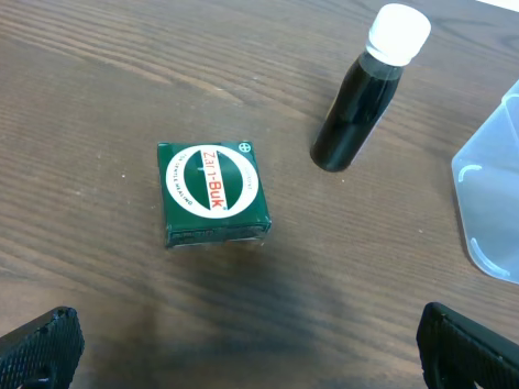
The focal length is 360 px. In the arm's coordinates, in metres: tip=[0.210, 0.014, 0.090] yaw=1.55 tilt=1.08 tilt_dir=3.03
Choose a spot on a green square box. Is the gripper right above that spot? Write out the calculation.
Green square box: pixel (211, 192)
Where the gripper would land: (200, 382)
Offset right in the image ≈ -0.004 m
Offset up in the image ≈ 0.097 m
Image right, in the arm's axes = (cos(yaw), sin(yaw)) = (cos(1.55), sin(1.55)) = (0.021, 1.000)
Image up, in the arm's axes = (-sin(yaw), cos(yaw)) = (-1.000, 0.021)
Move = offset right × image right + offset up × image up = -0.004 × (0.021, 1.000) + 0.097 × (-1.000, 0.021) = (-0.097, -0.002) m
New position = tip + move = (0.210, 0.014) + (-0.097, -0.002) = (0.113, 0.012) m
Length of the move = √((-0.097)² + (-0.002)²) = 0.097 m
Lined up (within 0.02 m)? 0.097 ≥ 0.02, so no
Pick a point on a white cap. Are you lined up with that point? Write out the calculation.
White cap: pixel (399, 34)
Where the gripper would land: (200, 382)
Offset right in the image ≈ 0.086 m
Offset up in the image ≈ 0.158 m
Image right, in the arm's axes = (cos(yaw), sin(yaw)) = (cos(1.55), sin(1.55)) = (0.021, 1.000)
Image up, in the arm's axes = (-sin(yaw), cos(yaw)) = (-1.000, 0.021)
Move = offset right × image right + offset up × image up = 0.086 × (0.021, 1.000) + 0.158 × (-1.000, 0.021) = (-0.156, 0.089) m
New position = tip + move = (0.210, 0.014) + (-0.156, 0.089) = (0.054, 0.103) m
Length of the move = √((-0.156)² + 0.089²) = 0.180 m
Lined up (within 0.02 m)? 0.180 ≥ 0.02, so no
